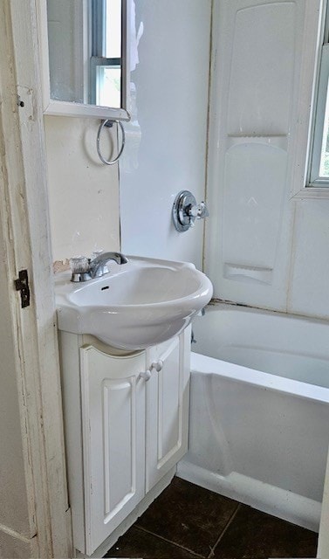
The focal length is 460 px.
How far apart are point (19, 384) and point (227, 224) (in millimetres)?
1548

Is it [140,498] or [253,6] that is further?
[253,6]

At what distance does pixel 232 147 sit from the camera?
234cm

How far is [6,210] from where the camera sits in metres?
1.08

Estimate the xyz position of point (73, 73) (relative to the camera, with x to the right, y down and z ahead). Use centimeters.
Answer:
(-27, -62, 140)

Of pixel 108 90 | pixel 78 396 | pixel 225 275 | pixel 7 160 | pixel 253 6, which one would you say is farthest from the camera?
pixel 225 275

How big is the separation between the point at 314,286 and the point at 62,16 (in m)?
1.59

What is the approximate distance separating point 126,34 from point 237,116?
34.7 inches

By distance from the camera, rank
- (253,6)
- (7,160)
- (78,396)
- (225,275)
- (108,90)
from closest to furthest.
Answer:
1. (7,160)
2. (78,396)
3. (108,90)
4. (253,6)
5. (225,275)

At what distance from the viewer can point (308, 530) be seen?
1.60 metres

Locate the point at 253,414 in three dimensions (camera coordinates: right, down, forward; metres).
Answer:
(0.32, 0.48, 1.66)

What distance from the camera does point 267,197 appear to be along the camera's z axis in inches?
90.5

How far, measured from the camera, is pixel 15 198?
1.08 m

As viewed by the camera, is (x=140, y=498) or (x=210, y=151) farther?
(x=210, y=151)

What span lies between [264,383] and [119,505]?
0.62 m

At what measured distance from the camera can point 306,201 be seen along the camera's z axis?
2.20 meters

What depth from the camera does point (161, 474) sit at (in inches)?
65.2

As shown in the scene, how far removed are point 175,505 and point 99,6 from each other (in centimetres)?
173

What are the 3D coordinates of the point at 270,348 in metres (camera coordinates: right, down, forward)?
(0.54, 0.35, 2.38)

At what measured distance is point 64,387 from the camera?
1275 millimetres

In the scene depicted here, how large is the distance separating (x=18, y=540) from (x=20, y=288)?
755mm

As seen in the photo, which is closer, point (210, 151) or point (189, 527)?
point (189, 527)

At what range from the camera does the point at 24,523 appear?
1307 mm
